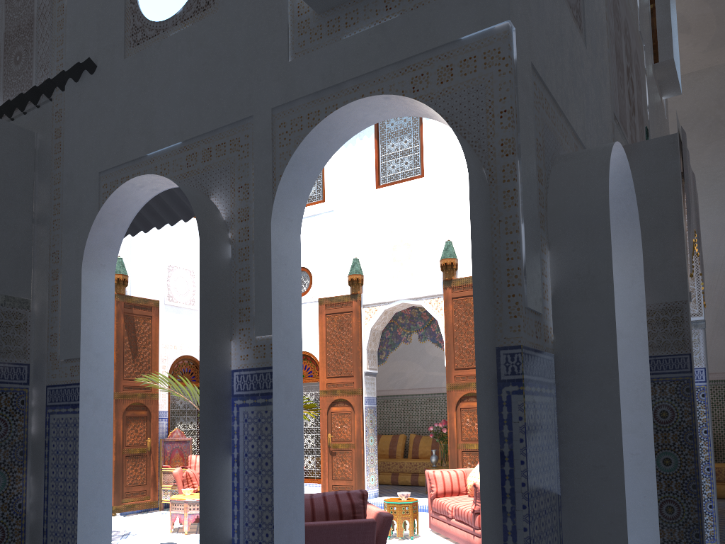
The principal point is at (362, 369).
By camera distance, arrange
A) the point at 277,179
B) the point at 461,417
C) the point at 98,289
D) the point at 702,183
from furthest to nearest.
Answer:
the point at 702,183
the point at 461,417
the point at 98,289
the point at 277,179

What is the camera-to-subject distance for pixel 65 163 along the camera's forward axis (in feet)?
9.08

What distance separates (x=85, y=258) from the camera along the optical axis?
242cm

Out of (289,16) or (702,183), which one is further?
(702,183)

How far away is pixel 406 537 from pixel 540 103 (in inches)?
164

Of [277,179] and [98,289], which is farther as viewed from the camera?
[98,289]

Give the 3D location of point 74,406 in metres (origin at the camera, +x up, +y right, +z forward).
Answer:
(-0.15, -1.22, 2.63)

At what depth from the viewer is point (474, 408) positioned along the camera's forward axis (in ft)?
21.4

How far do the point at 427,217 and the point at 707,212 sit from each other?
353 centimetres

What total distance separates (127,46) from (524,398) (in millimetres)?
2226

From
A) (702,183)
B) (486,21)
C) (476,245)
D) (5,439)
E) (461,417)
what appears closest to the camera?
(476,245)

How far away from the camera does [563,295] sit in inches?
73.7

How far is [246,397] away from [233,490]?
0.32m

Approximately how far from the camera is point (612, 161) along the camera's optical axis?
220 cm

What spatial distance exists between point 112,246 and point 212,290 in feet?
2.22

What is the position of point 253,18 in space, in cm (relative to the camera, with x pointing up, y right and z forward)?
(125, -39, 220)

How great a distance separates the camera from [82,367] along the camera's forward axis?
94.1 inches

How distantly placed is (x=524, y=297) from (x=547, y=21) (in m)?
1.04

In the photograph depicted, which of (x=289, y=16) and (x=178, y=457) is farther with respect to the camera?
(x=178, y=457)

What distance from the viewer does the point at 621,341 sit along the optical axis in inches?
93.9

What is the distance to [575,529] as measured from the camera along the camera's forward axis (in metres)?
1.81

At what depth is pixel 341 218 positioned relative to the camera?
301 inches

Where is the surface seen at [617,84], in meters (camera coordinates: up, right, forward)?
(1.51, 1.35, 3.28)
